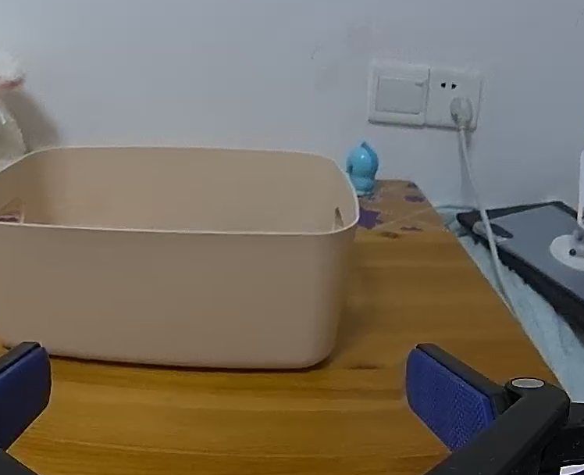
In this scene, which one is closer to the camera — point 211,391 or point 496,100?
point 211,391

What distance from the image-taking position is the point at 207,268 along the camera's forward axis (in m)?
0.367

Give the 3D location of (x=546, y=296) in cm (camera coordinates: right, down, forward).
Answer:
(32.5, 7.6, 68.8)

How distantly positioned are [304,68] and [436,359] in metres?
0.742

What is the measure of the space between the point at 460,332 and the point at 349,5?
50.2 cm

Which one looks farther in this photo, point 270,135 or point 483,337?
point 270,135

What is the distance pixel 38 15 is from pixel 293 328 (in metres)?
0.629

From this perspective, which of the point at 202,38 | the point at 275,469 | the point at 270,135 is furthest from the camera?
the point at 270,135

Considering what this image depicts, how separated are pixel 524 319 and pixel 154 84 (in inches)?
23.28

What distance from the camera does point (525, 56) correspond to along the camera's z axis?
829 millimetres

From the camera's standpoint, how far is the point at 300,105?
32.84 inches

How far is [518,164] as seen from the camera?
0.900m

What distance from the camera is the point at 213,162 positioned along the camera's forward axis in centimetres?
54.6

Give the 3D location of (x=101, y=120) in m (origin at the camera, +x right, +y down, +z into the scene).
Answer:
(-0.280, -0.172, 0.816)

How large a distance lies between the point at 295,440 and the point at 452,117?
630 mm

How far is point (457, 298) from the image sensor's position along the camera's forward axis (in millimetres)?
555

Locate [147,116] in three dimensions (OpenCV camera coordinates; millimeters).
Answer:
(-209, -177, 819)

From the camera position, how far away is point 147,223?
55.5cm

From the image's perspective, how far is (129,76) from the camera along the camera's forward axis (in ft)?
2.600

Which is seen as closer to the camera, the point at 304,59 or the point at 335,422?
the point at 335,422

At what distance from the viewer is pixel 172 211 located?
55.5 centimetres

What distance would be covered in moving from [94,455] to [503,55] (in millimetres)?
785

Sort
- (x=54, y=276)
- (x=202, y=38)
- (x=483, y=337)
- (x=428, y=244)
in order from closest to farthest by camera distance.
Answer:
(x=54, y=276)
(x=483, y=337)
(x=428, y=244)
(x=202, y=38)
